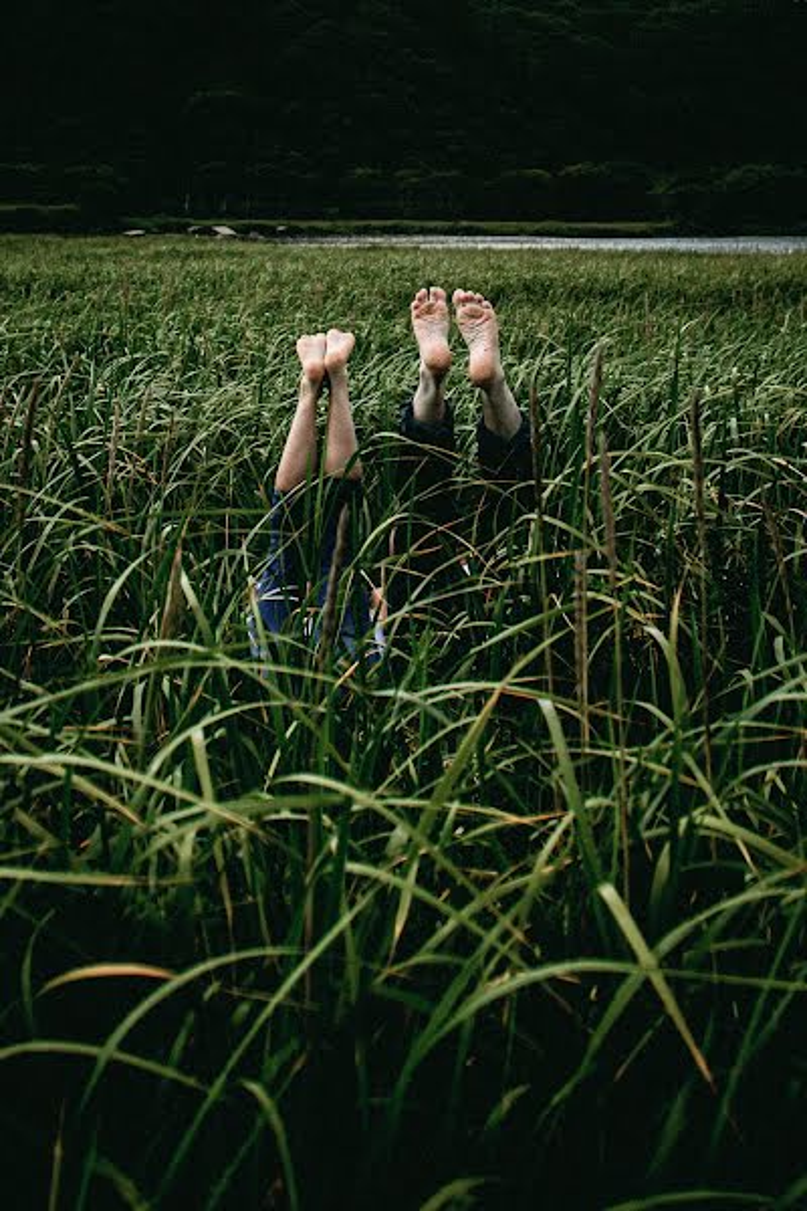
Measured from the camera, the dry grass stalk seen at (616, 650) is 2.41 meters away.
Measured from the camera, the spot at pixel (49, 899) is 2.42 meters away.
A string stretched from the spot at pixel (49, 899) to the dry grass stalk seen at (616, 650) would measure 1.18 meters.
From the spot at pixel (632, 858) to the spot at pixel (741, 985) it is 0.31 meters.
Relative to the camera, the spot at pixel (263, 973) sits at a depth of 2.37 meters.
